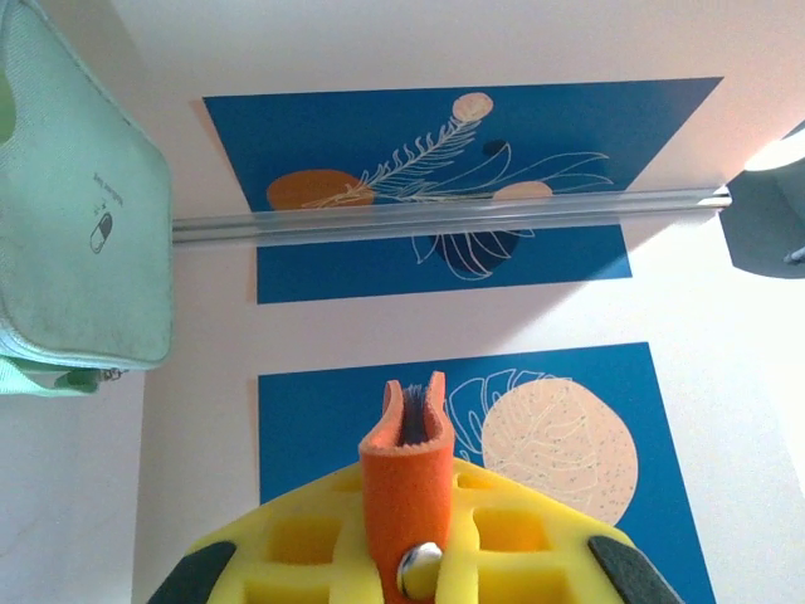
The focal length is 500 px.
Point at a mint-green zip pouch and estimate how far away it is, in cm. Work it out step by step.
Position in the image: (84, 179)
Edges: (86, 67), (86, 393)
Size in the image = 393 - 67 = 326 px
True size ~ 24.8 cm
Depth = focal length * true size / size in the image = 500 * 24.8 / 326 = 38.0 cm
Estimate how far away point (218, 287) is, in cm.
76.4
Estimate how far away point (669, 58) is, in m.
0.568
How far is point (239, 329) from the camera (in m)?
0.747
